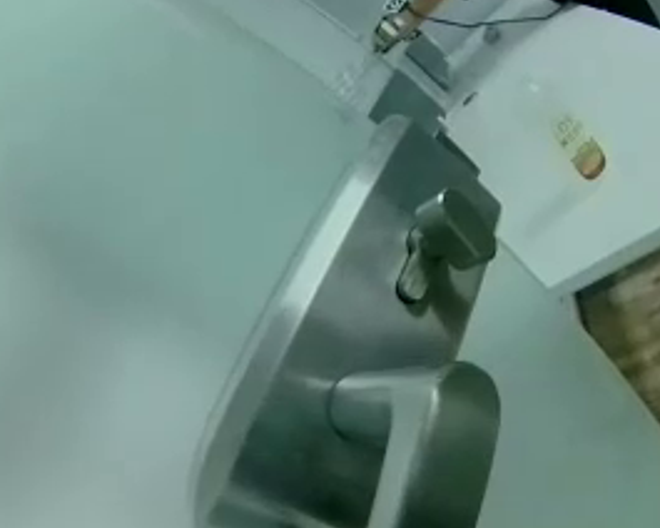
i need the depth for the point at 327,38 Looks like 1.224m.
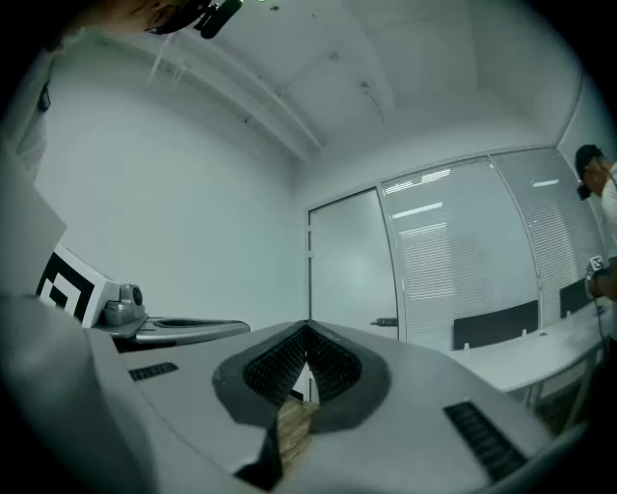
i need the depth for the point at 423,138 Looks like 1.137m.
